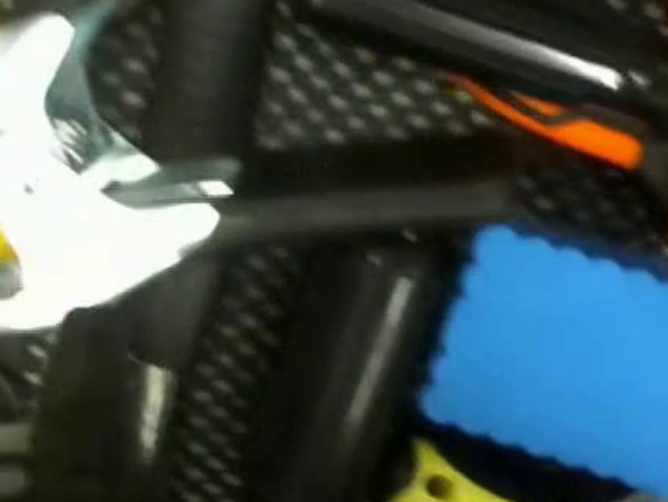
camera to pixel (162,266) distance pls 246 millimetres.
What's the depth of pixel (487,486) in this frame? 277 millimetres.
Depth estimate for pixel (338,144), please. 257 millimetres.
What's the depth to pixel (592,494)? 281 millimetres.
So how far away from us is pixel (357,113) in this picture? 262 millimetres.
the depth at pixel (238,312)? 276 millimetres.
